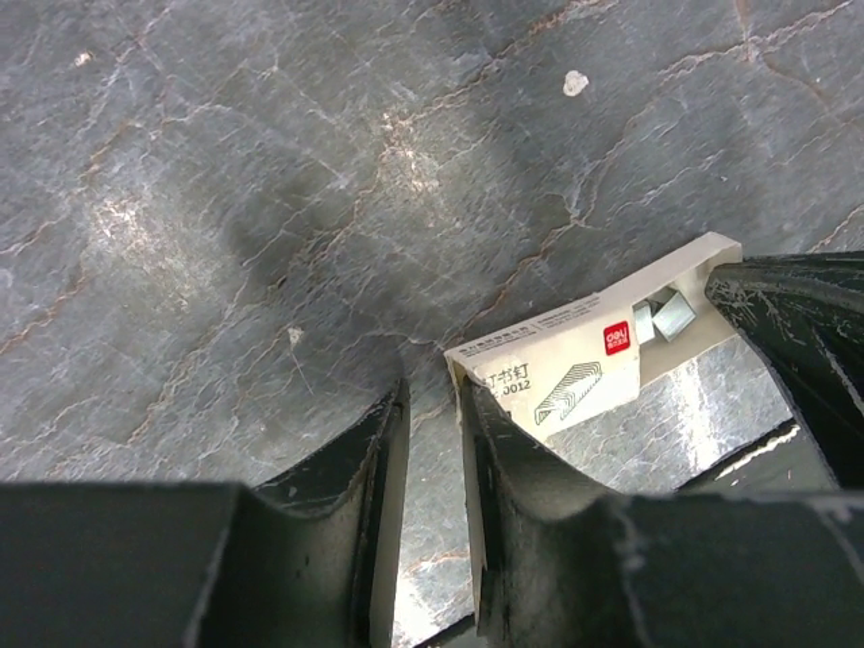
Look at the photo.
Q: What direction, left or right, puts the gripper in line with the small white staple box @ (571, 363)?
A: Right, as far as I can tell.
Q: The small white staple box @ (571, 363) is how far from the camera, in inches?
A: Roughly 5.7 inches.
